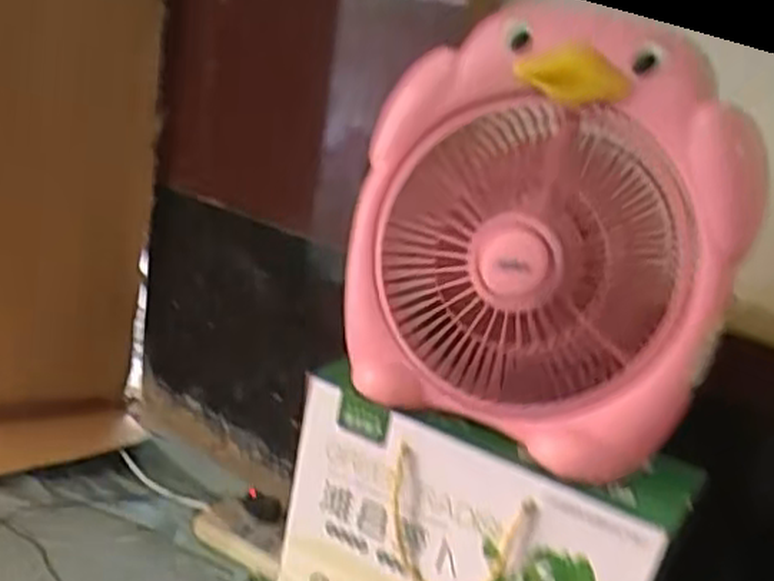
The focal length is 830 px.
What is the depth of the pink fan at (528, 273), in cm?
74.2
